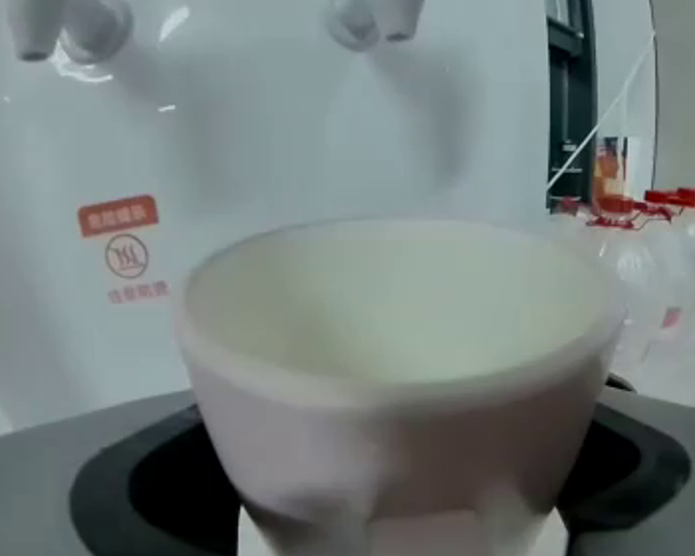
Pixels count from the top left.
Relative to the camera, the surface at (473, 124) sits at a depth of 0.125 metres.
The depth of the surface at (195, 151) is 0.103 metres.
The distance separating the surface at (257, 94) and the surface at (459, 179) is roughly 0.099 metres.
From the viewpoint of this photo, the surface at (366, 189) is 0.127 metres away.
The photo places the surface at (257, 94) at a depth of 0.102 metres.
